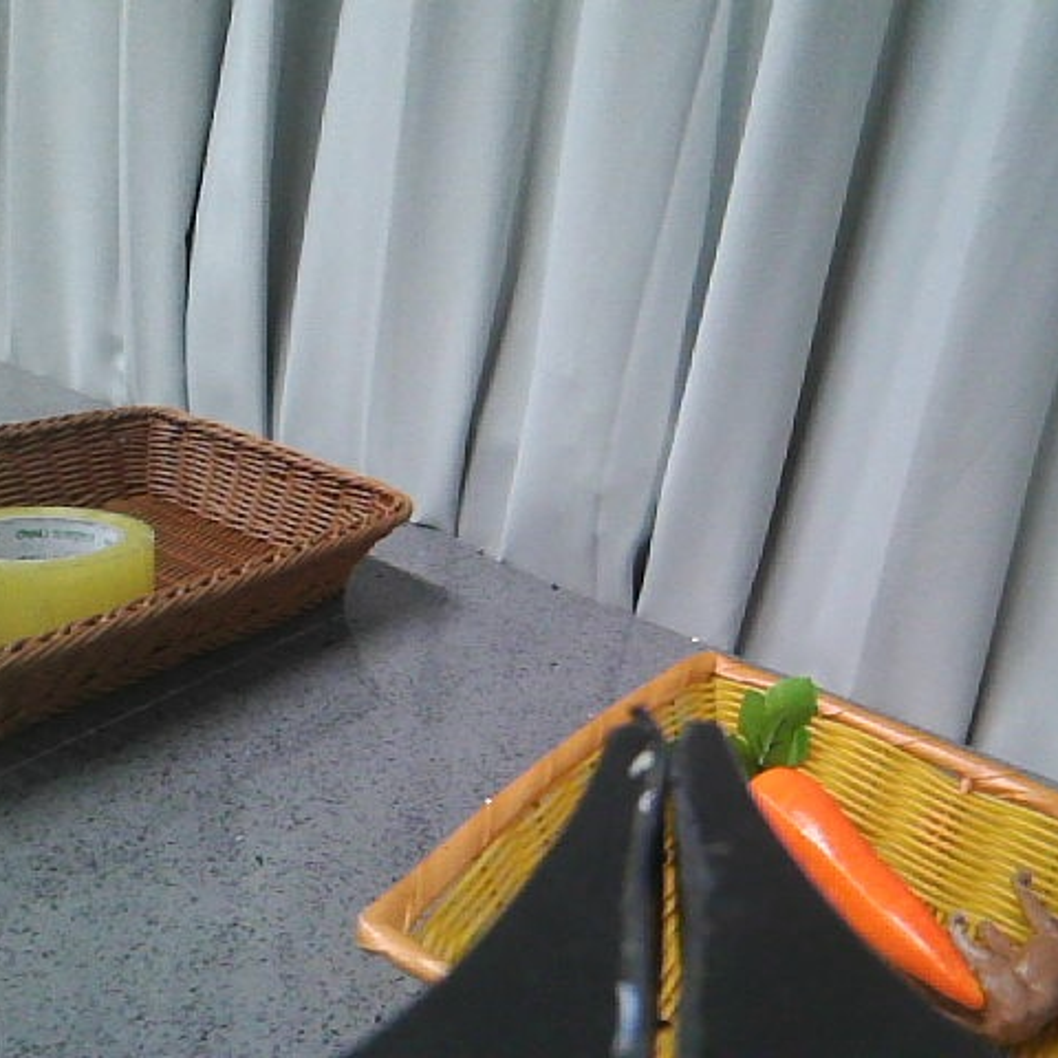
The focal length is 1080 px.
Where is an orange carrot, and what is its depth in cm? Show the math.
Location: (840, 860)
Edges: (763, 771), (969, 1007)
Size in the image = √((969 − 763)² + (1007 − 771)²) = 313 px
Actual size ≈ 13.8 cm
Distance from the camera = focal length × actual size ÷ size in the image = 1080 × 13.8 ÷ 313 = 47.6 cm
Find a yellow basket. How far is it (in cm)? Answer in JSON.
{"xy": [948, 814], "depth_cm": 53.1}
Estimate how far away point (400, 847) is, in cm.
48.9
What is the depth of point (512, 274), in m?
0.799
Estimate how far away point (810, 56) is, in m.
0.628
